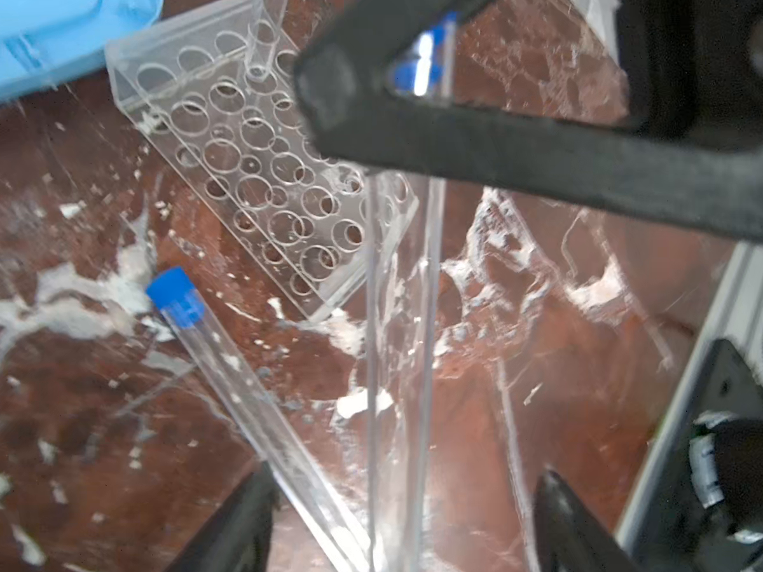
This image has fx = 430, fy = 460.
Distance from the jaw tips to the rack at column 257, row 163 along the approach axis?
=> Approx. 0.150 meters.
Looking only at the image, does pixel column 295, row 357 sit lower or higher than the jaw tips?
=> Higher.
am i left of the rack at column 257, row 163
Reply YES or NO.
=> NO
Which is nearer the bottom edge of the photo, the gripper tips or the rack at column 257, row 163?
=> The gripper tips.
